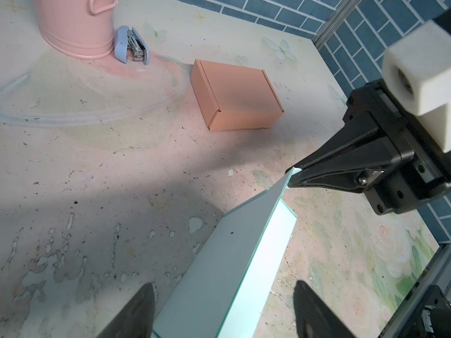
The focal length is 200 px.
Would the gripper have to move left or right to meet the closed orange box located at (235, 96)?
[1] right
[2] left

1

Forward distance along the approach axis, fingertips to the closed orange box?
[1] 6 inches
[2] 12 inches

2

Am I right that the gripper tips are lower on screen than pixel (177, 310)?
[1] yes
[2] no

2

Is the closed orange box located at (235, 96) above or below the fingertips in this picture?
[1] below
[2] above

2

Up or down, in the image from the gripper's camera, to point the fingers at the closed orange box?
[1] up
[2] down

1

